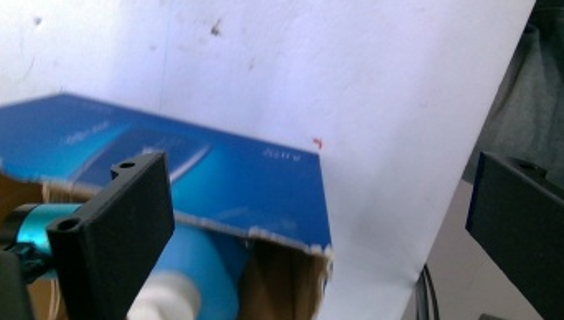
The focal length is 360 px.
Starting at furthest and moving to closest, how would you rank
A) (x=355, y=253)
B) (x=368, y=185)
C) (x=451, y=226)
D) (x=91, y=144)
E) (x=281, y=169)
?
(x=451, y=226) > (x=355, y=253) > (x=368, y=185) > (x=281, y=169) > (x=91, y=144)

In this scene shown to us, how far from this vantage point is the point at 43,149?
22.5 centimetres

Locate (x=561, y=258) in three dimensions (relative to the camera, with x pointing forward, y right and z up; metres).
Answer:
(0.072, 0.058, -0.020)

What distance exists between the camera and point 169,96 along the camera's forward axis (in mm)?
330

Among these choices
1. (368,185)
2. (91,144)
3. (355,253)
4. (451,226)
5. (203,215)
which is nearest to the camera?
(203,215)

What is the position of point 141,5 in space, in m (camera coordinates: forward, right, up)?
(0.306, -0.120, 0.131)

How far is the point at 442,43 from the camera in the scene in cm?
30.5

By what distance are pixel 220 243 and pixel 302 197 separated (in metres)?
0.07

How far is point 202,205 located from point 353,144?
0.18m

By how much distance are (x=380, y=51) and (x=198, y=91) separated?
0.17 m

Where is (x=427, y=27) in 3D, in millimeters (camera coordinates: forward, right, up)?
(302, 124, 113)

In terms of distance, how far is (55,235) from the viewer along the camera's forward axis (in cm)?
6.5

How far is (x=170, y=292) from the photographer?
0.18 m

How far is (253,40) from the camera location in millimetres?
312

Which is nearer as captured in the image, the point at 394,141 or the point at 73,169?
the point at 73,169

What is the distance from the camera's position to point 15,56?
322 mm

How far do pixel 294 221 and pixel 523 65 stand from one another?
334 mm

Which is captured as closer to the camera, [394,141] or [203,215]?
[203,215]

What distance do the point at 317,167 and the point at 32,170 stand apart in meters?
0.20

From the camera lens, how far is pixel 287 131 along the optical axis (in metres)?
0.34

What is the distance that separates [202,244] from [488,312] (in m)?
1.33

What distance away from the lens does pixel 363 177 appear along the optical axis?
34.6 centimetres

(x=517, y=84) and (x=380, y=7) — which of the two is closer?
(x=380, y=7)
